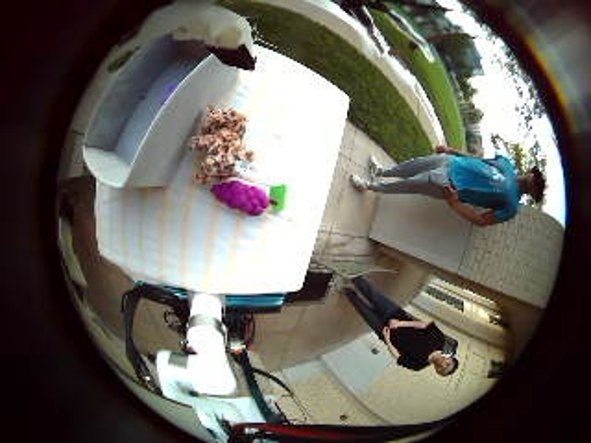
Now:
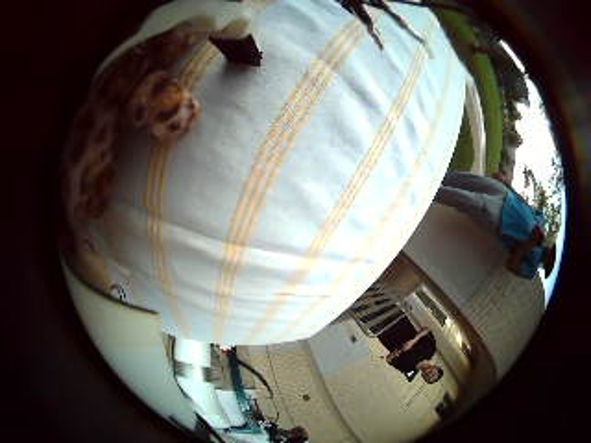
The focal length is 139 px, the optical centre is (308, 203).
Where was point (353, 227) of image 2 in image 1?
[288, 178]
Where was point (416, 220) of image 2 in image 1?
[327, 178]
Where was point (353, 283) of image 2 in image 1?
[303, 214]
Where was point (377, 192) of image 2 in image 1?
[293, 165]
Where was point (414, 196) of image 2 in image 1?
[316, 166]
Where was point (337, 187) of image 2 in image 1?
[277, 163]
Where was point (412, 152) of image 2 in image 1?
[304, 149]
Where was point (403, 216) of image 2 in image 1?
[314, 175]
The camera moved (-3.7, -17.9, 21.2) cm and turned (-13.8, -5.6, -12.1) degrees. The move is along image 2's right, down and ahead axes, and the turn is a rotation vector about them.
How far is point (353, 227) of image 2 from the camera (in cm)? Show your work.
Same point in image 1: (288, 178)
Lens distortion: small
With the camera's turn undone = (288, 178) rotated by (13.8, 5.6, 12.1) degrees = (310, 139)
Shift in y = 139 - 227 = -88 px
Pixels from centre = 139 - 203 = -64 px
Depth = (focal length · move down - pixels from centre · move ahead) / shift = (139 · (-17.9) - (-64) · 21.2) / (-88) = (-2488.1 - (-1356.8)) / (-88) = -1131.3 / (-88) = 12.9 cm
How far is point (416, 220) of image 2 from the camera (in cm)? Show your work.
Same point in image 1: (327, 178)
Lens distortion: too large to triangulate
Estimated depth ≈ 17.0 cm
